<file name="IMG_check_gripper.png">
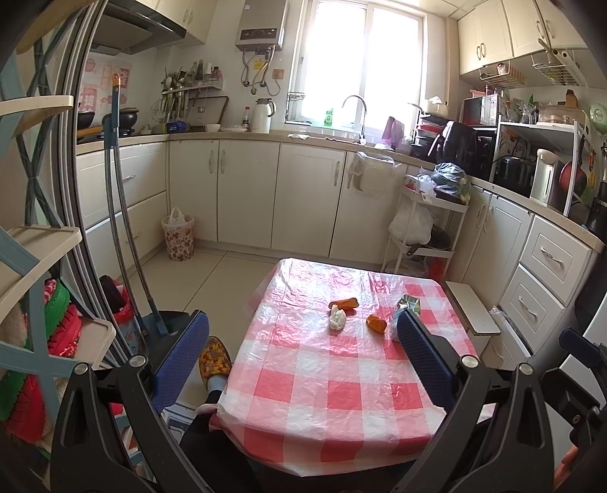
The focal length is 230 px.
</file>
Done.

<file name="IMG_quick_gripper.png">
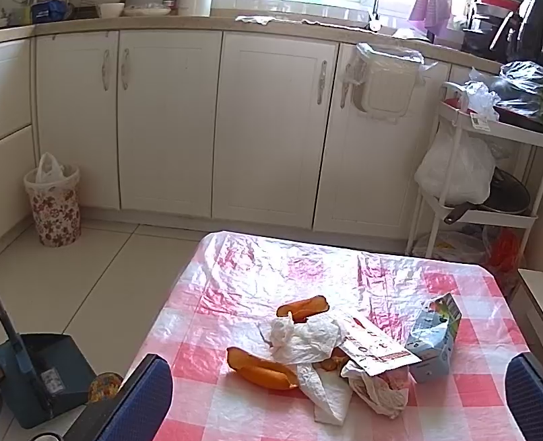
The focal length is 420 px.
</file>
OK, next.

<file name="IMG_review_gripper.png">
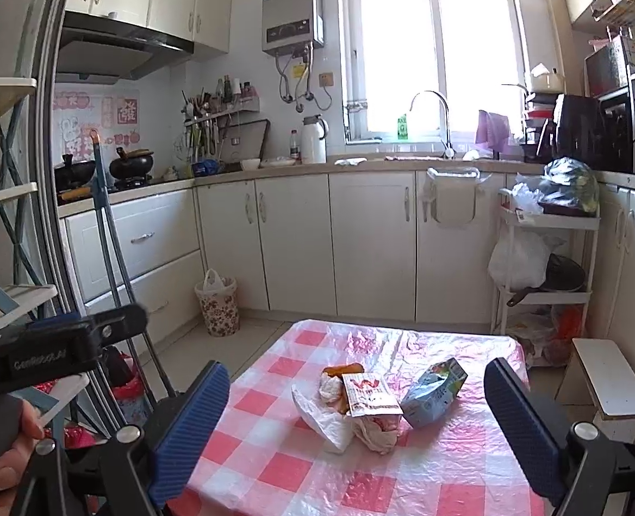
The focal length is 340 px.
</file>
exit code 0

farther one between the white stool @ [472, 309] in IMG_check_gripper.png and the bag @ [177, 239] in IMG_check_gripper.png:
bag
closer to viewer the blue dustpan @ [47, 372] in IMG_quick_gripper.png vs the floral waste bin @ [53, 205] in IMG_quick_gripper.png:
blue dustpan
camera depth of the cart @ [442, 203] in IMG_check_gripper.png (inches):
39
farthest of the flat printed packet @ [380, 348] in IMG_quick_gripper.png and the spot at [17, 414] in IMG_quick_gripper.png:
spot at [17, 414] in IMG_quick_gripper.png
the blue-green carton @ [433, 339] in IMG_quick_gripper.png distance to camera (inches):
17
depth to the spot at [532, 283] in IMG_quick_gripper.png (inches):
37
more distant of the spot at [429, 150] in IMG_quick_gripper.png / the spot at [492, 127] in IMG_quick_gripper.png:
spot at [429, 150] in IMG_quick_gripper.png
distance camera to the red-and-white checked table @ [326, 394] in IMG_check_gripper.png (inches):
12
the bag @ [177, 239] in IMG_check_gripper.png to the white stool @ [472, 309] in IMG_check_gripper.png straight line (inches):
63
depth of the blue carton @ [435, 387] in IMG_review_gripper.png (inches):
17
